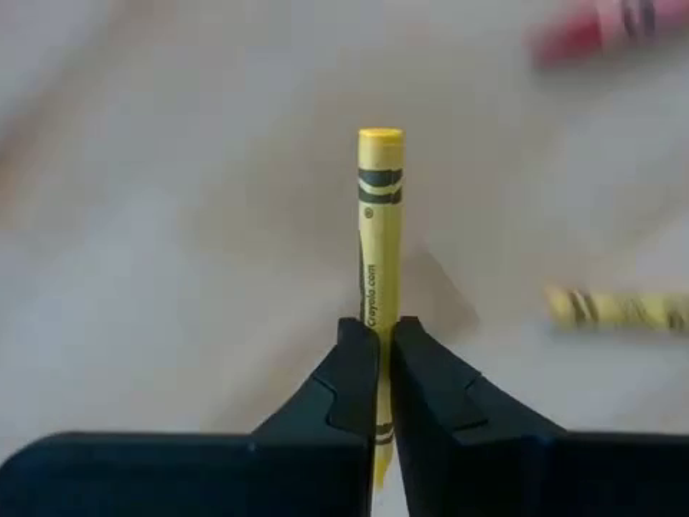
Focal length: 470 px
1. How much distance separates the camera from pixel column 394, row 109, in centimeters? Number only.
11.4
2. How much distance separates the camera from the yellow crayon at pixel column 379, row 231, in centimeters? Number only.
9.5
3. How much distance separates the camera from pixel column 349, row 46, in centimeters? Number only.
10.9
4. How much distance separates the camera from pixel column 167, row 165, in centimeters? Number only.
11.9
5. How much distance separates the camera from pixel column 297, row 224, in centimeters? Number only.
12.5
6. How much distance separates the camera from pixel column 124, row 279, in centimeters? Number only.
13.1
